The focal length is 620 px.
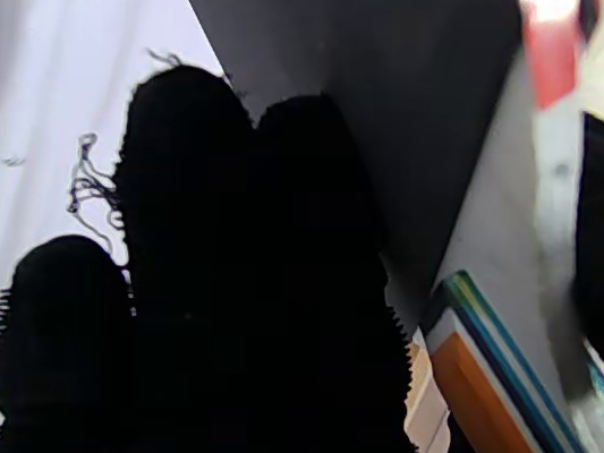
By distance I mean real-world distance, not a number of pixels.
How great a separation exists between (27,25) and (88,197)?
0.098m

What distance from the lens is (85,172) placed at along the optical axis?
0.290 metres

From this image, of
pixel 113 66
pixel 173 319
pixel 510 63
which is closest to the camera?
pixel 510 63

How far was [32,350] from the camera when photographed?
9.3cm

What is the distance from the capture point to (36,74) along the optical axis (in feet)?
0.772

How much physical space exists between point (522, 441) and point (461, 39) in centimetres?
5.4

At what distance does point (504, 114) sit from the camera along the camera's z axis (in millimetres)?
66

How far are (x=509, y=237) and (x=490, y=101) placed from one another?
0.055ft

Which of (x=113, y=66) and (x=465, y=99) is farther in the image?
(x=113, y=66)

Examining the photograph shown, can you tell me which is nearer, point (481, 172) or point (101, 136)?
point (481, 172)

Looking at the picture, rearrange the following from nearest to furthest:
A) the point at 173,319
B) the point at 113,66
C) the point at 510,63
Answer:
the point at 510,63 < the point at 173,319 < the point at 113,66

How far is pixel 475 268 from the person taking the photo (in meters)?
0.081

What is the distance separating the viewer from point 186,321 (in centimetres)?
8.5

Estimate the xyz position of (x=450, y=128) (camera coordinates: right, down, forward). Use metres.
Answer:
(0.018, -0.012, 0.075)

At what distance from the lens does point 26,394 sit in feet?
0.300

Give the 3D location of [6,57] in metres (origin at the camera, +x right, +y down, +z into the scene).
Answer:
(-0.097, -0.056, 0.219)

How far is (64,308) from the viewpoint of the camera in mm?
96

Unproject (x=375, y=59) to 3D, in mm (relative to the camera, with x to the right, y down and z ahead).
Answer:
(10, -22, 85)

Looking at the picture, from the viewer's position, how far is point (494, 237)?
0.247ft

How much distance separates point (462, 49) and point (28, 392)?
7.5cm

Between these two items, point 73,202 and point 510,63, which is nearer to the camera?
point 510,63

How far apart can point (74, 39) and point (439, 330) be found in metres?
0.207

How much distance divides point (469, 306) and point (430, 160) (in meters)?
0.021
